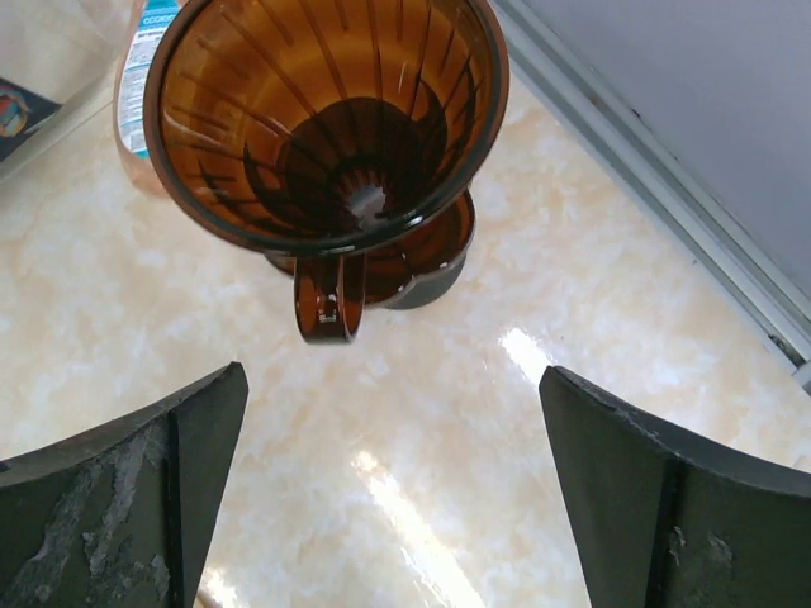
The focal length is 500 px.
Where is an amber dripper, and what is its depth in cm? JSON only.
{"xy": [322, 132], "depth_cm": 19.3}
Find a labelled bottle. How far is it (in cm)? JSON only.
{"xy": [150, 18], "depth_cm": 33.6}
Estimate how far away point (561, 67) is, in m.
0.363
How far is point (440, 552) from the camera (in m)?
0.318
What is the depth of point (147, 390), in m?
0.352
